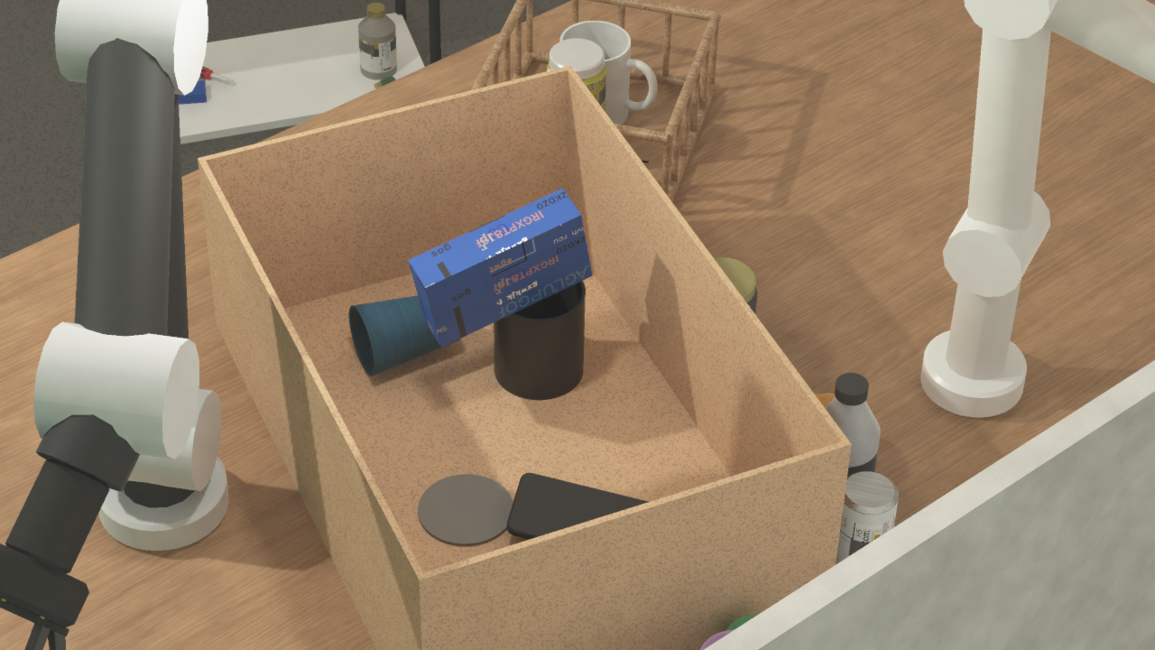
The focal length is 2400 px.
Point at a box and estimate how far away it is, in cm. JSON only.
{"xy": [502, 267], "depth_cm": 230.3}
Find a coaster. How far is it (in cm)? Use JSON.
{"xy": [465, 510], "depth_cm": 230.4}
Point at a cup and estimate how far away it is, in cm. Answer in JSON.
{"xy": [390, 333], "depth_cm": 240.5}
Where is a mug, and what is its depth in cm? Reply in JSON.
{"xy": [542, 346], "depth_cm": 237.5}
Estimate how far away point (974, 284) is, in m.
2.318
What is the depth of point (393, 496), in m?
2.321
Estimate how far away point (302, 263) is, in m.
2.492
